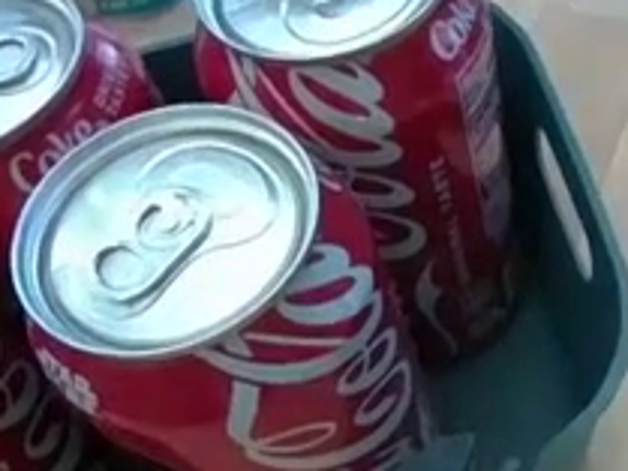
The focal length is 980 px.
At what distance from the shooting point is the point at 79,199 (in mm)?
192

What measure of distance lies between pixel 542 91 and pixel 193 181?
0.097 metres

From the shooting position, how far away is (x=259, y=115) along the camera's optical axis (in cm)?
19.1

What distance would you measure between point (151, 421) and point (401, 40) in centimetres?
8.7

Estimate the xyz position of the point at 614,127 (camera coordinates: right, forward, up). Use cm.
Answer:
(10.3, 32.9, 3.8)

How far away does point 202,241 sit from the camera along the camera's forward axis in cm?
18.0

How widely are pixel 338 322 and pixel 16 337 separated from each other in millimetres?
74

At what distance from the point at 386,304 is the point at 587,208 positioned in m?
0.056

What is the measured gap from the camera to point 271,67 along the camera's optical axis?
20.3 cm

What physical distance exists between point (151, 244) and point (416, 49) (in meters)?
0.066

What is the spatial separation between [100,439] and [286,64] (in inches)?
3.84

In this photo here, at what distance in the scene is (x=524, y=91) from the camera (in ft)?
0.834

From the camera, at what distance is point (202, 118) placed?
0.197 metres

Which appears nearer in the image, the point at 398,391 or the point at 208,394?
the point at 208,394

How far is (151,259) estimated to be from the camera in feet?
0.586

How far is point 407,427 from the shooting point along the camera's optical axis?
0.220 m

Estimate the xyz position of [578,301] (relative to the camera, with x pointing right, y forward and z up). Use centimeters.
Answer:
(6.9, 24.8, -1.7)

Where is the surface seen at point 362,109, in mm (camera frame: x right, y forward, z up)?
(10, 204, 25)

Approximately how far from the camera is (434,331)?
10.56 inches

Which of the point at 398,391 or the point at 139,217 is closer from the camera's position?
the point at 139,217
